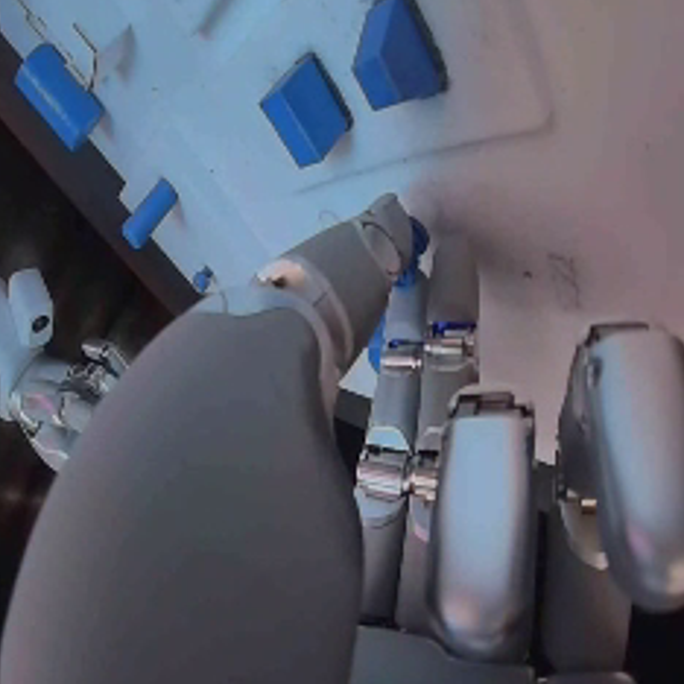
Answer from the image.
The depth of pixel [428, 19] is 3.4 inches.
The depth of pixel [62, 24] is 5.9 inches.
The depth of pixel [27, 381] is 12.8 inches.
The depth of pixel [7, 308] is 11.8 inches.
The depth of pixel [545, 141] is 3.6 inches.
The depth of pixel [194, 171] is 8.4 inches.
